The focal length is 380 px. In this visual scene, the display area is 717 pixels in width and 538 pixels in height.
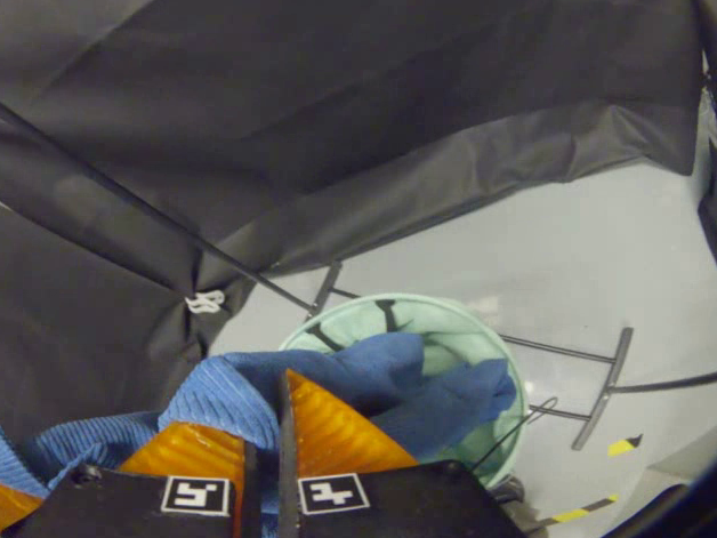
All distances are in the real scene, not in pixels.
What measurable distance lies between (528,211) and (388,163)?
1.435 feet

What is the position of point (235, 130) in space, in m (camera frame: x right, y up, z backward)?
(-0.233, 0.310, -0.645)

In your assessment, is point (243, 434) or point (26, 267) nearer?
point (243, 434)

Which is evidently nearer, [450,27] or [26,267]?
[450,27]

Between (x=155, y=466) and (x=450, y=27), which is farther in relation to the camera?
(x=450, y=27)

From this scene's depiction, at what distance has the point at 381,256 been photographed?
1179mm

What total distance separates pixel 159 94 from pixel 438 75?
1.796ft

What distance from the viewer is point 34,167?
0.546m

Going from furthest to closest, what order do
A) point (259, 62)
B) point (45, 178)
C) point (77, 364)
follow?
point (77, 364)
point (45, 178)
point (259, 62)

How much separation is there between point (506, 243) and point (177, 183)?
2.864ft

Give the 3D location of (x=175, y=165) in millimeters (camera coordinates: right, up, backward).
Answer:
(-387, 253, -685)

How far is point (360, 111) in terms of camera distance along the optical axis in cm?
68.7

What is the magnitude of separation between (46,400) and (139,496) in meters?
1.164

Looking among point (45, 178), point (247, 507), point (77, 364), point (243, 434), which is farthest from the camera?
point (77, 364)

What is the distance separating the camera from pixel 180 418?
101mm

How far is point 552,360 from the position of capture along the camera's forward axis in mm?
809

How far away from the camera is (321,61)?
543mm

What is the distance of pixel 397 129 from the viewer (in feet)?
2.527

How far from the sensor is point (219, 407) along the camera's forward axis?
106mm

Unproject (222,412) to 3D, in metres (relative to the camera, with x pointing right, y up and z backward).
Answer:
(-0.041, -0.054, -0.104)

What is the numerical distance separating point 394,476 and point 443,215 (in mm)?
1072

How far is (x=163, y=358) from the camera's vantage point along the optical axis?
3.917ft

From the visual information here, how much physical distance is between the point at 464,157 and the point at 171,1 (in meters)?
0.804
